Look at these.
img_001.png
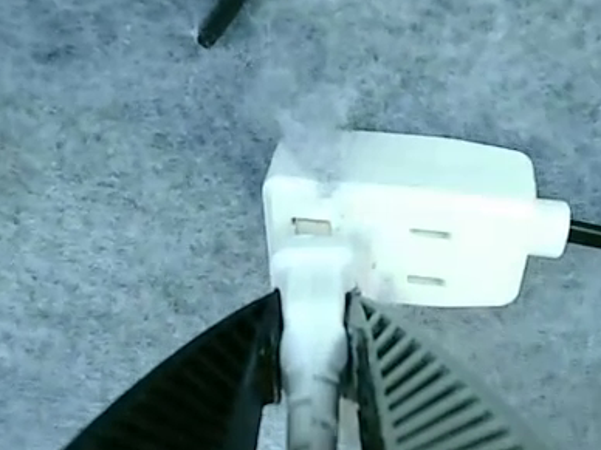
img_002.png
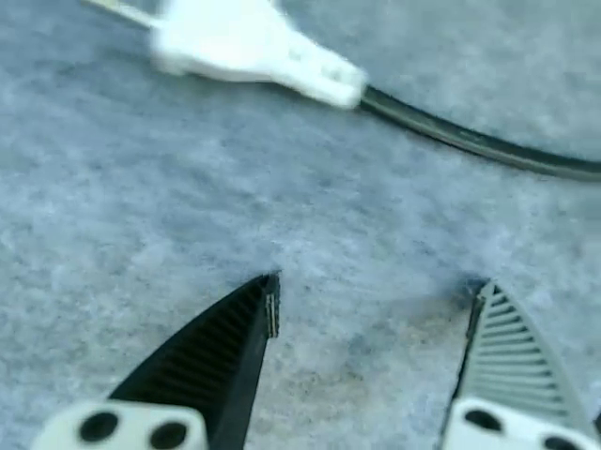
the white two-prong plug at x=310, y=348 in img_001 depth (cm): 12.5
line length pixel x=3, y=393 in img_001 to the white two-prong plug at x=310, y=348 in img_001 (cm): 15.9
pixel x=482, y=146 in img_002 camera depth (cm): 9.8
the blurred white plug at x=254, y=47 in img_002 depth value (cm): 8.1
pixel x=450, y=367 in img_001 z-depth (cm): 10.5
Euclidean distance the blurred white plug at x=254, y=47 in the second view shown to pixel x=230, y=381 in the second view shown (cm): 6.7
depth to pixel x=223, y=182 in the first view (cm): 16.2
